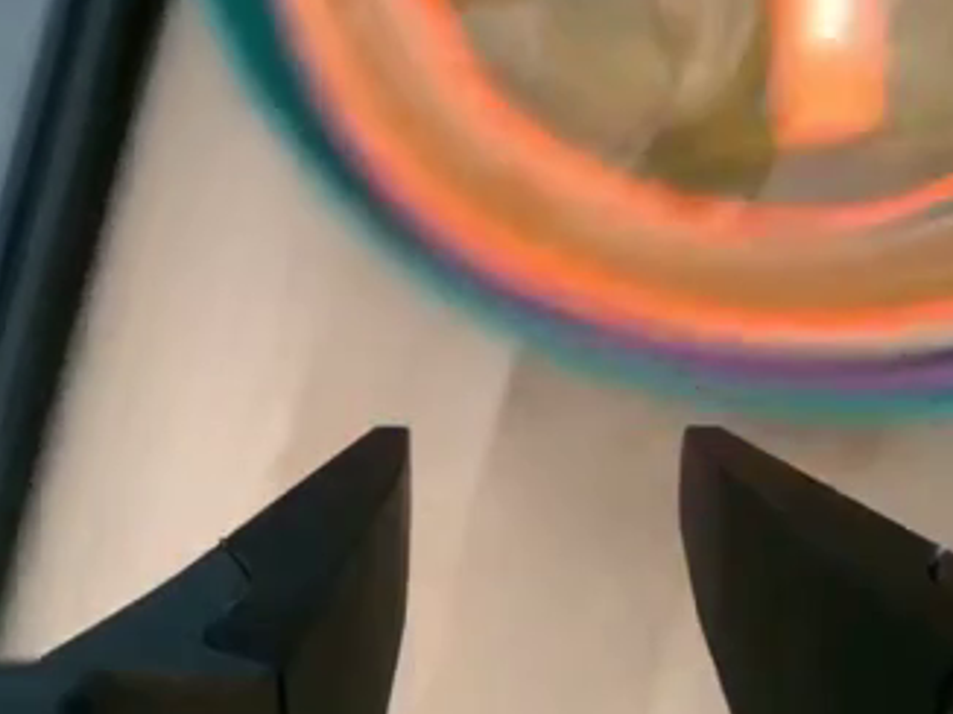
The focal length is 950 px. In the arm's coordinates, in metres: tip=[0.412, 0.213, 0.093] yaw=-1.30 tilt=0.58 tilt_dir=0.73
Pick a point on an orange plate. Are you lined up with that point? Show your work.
Orange plate: pixel (621, 261)
Where the gripper would land: (643, 476)
Gap right in the image ≈ 0.003 m
Gap up in the image ≈ 0.033 m
Image right, in the arm's axes = (cos(yaw), sin(yaw)) = (cos(-1.30), sin(-1.30)) = (0.267, -0.964)
Image up, in the arm's axes = (-sin(yaw), cos(yaw)) = (0.964, 0.267)
Move = gap right × image right + gap up × image up = 0.003 × (0.267, -0.964) + 0.033 × (0.964, 0.267) = (0.033, 0.006) m
Goal = tip + move = (0.412, 0.213) + (0.033, 0.006) = (0.445, 0.219) m
Length of the move = √(0.033² + 0.006²) = 0.034 m
Lined up (within 0.02 m)? 0.034 ≥ 0.02, so no
